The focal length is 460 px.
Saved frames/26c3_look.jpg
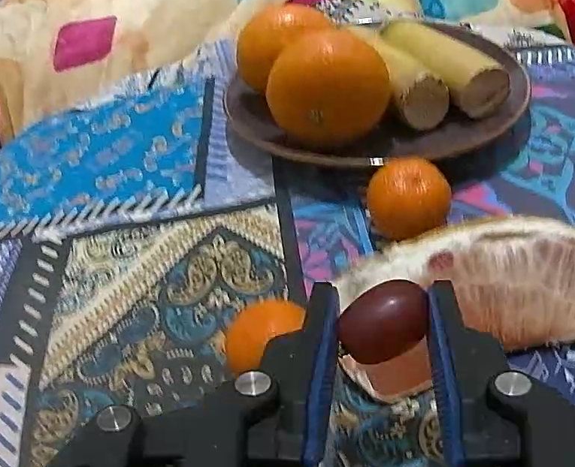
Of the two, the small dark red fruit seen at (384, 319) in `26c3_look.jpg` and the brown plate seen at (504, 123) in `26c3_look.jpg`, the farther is the brown plate.
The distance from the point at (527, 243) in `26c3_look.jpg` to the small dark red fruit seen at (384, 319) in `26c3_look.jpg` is 8cm.
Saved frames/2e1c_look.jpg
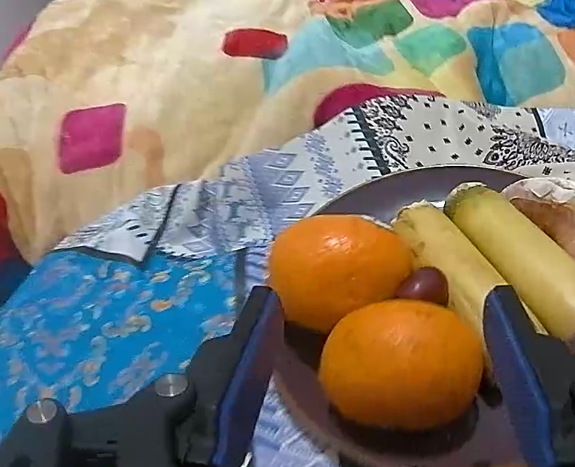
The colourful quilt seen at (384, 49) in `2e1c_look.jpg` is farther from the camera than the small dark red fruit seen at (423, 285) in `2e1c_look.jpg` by 32cm.
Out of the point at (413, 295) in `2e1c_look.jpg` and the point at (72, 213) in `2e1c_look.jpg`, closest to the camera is the point at (413, 295) in `2e1c_look.jpg`.
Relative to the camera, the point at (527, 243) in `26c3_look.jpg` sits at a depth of 15cm.
